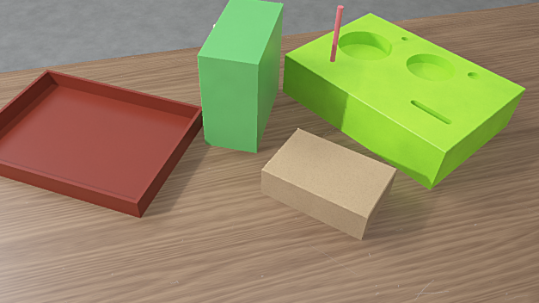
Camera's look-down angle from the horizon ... 43 deg
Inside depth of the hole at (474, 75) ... 3 mm
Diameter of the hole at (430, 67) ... 42 mm
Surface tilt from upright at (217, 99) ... 0 deg
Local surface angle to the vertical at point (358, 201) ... 90 deg
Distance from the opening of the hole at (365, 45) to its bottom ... 13 mm
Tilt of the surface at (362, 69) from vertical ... 90 deg
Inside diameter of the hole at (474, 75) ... 11 mm
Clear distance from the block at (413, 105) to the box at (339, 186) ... 25 mm
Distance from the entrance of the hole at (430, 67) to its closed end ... 9 mm
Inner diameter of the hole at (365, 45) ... 49 mm
